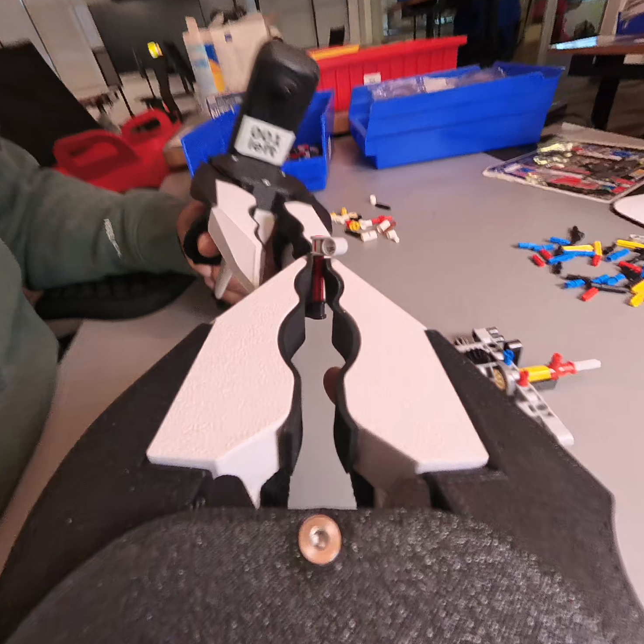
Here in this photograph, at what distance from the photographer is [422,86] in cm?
63.3

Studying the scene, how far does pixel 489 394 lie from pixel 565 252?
0.987ft

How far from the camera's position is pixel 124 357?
11.71 inches

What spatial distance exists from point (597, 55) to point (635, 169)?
2011mm

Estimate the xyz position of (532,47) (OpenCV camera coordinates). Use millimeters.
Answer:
(2961, -3892, 4626)

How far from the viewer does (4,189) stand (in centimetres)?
29.9

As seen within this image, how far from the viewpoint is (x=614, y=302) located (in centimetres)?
26.1

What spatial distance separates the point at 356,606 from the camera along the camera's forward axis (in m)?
0.047

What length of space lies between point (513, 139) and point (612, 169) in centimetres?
16.0

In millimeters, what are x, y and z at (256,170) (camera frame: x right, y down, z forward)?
(-49, -115, 254)

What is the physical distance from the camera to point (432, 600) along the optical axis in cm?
4.7

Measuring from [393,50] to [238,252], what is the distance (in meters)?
0.815

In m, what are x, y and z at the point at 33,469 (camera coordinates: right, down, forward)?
(-0.180, 0.089, 0.229)

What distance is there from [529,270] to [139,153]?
0.912 meters

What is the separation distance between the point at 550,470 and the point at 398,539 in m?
0.032

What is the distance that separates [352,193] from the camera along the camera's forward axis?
500 millimetres

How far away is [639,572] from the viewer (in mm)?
149

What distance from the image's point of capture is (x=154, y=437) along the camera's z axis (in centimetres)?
6.9
